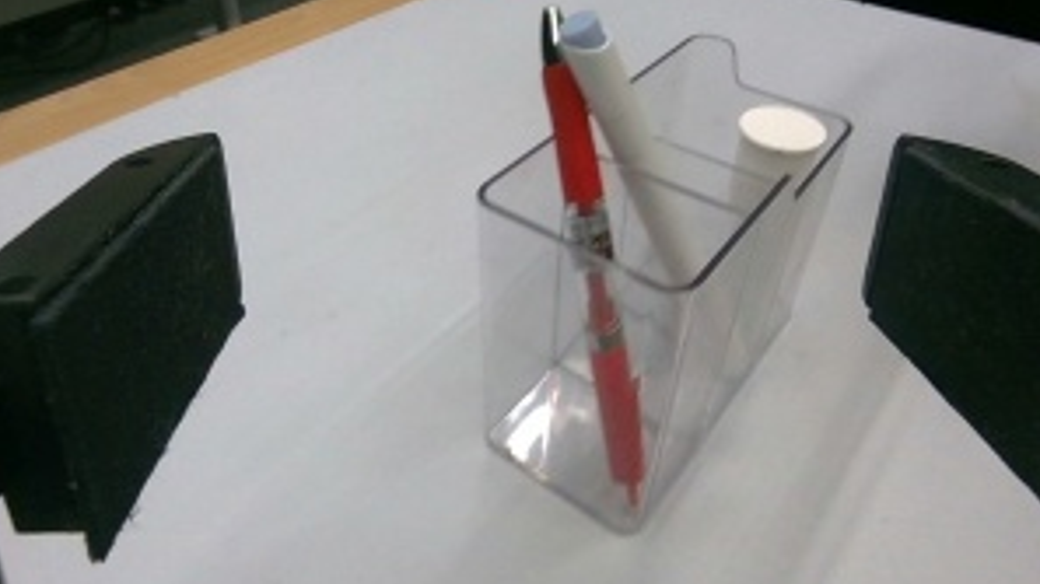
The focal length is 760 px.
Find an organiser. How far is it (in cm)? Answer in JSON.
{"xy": [740, 187], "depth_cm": 23.9}
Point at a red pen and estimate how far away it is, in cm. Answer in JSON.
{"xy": [586, 222], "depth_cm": 21.5}
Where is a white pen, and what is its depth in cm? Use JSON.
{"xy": [593, 57], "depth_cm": 19.6}
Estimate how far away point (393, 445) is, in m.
0.258
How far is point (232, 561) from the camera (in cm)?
22.6
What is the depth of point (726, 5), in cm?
54.7
